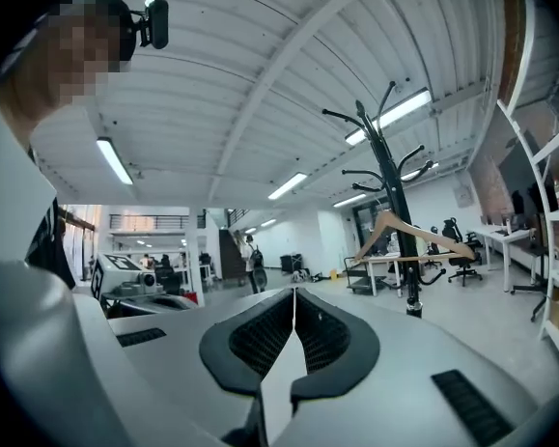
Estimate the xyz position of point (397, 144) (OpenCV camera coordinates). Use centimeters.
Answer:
(234.3, -159.9, 215.4)

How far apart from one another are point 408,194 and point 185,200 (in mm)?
6826

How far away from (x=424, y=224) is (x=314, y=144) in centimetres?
444.6

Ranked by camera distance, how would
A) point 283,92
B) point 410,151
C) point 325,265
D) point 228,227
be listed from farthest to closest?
point 228,227
point 325,265
point 410,151
point 283,92

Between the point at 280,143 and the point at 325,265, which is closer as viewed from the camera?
the point at 280,143

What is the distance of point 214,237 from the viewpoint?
502.9 centimetres

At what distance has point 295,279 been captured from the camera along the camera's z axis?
480.3cm

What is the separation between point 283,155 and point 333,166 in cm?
106.9

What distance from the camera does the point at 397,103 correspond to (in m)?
0.989

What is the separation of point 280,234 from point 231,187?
2628 millimetres

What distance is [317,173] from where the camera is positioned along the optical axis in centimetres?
312.9

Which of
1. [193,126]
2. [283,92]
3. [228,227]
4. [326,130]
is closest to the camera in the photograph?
[283,92]

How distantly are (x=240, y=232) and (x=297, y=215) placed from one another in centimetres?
221.2

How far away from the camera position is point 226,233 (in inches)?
208.42

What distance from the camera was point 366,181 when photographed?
12.875 ft

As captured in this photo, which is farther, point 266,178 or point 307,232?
point 307,232

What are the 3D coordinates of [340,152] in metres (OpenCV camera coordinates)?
(1.156, -1.382, 2.476)

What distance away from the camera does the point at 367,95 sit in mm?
1239

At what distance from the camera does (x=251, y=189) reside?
3.707 m

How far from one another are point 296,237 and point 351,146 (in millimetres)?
3344

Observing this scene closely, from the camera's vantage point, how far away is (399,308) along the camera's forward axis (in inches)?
64.36

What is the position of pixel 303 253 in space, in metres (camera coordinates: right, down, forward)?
(0.806, 1.014, 4.803)

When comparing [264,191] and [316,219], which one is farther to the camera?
[316,219]
